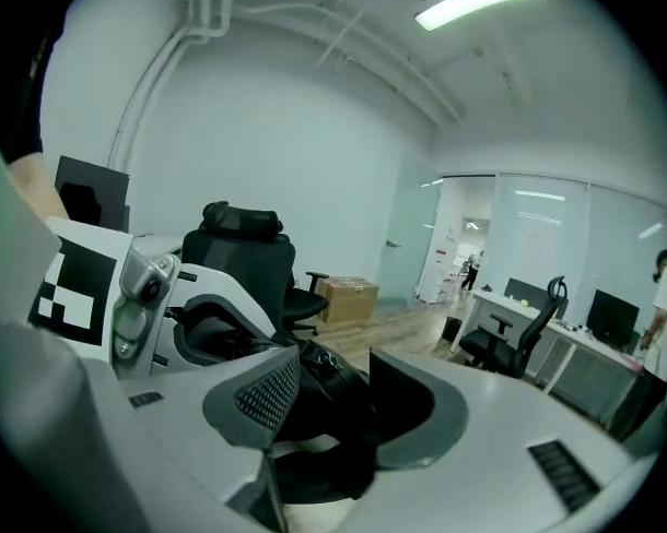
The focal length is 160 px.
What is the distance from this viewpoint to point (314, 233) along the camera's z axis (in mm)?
2013

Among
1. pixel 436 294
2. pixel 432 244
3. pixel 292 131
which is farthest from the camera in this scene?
pixel 436 294

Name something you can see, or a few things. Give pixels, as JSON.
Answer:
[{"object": "bag", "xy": [329, 405]}]

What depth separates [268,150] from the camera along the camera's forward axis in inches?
58.79

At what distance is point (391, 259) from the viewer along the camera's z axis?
268.2 cm

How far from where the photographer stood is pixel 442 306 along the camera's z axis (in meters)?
3.51

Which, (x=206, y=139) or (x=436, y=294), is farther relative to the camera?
(x=436, y=294)

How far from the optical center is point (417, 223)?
8.702ft

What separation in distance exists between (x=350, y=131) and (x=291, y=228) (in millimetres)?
1551

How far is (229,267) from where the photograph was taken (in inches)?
26.90

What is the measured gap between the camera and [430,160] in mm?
2691

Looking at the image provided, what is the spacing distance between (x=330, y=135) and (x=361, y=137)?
1.622 feet

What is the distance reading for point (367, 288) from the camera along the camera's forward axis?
7.089ft

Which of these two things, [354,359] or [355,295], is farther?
[355,295]

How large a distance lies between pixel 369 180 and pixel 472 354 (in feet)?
7.85

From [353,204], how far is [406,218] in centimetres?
101.8

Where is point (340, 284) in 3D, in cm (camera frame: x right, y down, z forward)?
(8.9, 22.6, 205.5)

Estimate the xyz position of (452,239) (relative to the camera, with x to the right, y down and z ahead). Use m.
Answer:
(2.718, -0.616, 3.307)
